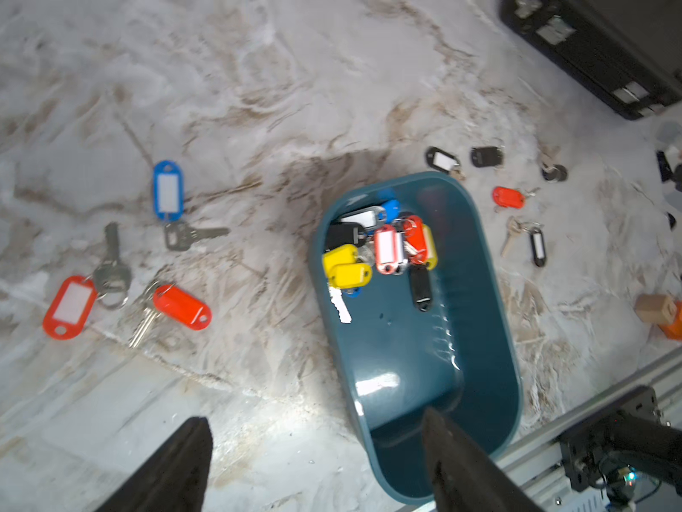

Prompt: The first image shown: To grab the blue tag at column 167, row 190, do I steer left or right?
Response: Left.

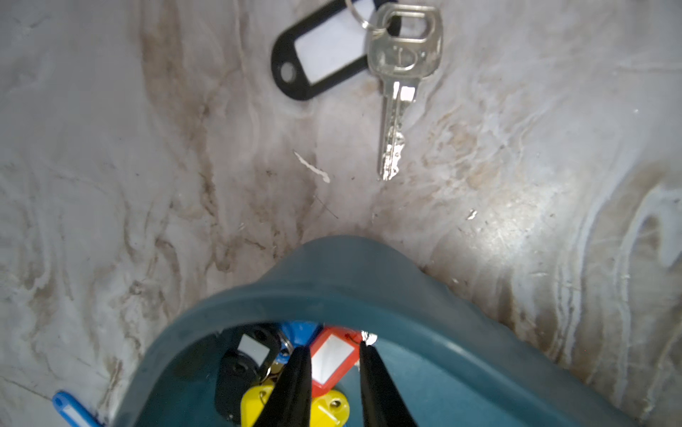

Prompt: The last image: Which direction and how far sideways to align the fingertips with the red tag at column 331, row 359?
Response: Left by 0.003 metres.

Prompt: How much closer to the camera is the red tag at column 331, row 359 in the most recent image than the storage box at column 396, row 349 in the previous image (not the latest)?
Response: 0.182 metres.

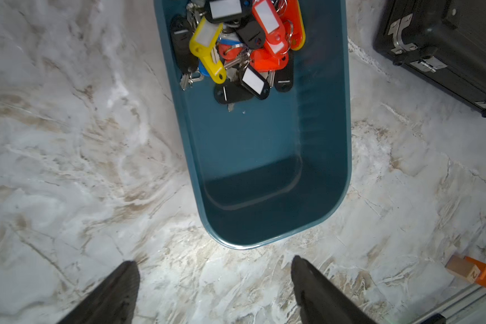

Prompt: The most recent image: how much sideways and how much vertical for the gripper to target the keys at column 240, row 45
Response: Right by 0.026 metres / up by 0.101 metres.

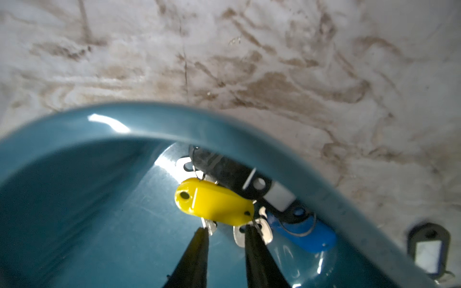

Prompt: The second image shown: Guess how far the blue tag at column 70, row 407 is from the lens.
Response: 0.177 metres.

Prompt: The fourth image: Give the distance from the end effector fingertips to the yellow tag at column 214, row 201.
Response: 0.020 metres.

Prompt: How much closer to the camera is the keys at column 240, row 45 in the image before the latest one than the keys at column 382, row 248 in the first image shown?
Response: 0.089 metres.

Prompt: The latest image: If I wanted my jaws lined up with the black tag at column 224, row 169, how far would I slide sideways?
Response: Left by 0.002 metres.

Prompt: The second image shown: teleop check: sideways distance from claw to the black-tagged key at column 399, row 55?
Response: Right by 0.021 metres.

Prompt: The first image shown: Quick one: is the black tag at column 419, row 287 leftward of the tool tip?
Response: No.

